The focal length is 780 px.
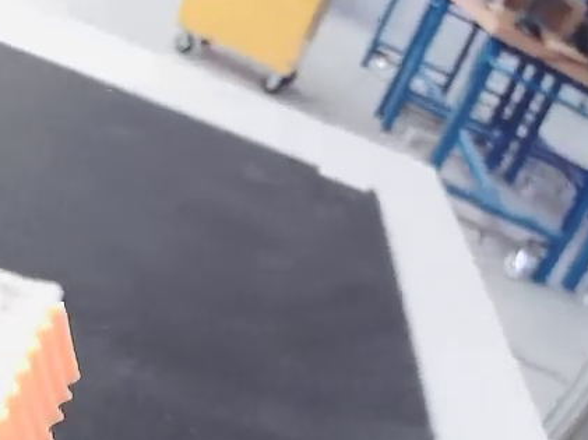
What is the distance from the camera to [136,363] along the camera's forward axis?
0.472 meters

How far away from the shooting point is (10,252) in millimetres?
514

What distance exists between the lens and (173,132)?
2.830ft

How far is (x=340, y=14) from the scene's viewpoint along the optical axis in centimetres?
745.3

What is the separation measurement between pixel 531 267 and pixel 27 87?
3.102 m

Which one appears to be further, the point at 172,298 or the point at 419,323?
the point at 419,323

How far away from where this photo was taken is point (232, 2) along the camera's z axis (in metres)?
4.047

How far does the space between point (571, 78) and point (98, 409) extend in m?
2.997

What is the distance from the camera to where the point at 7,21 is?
3.184 feet

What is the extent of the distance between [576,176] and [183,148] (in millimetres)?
4460

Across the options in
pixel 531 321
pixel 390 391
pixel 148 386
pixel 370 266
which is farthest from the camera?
pixel 531 321

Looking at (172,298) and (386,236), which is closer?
(172,298)

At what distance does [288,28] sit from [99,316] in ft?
12.087

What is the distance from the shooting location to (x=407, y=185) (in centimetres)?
106.5

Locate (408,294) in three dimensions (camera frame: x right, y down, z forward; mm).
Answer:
(111, 72, 744)

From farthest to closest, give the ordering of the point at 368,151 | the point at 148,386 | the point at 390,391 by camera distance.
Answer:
the point at 368,151 > the point at 390,391 > the point at 148,386

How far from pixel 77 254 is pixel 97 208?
83 millimetres

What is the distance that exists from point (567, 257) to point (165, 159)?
351.3 centimetres

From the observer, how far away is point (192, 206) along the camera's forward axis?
27.96 inches

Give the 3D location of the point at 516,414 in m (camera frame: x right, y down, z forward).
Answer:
(0.186, 0.167, 0.614)

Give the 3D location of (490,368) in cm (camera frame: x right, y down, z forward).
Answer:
(17.7, 13.6, 67.3)

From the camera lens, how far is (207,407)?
1.520 ft
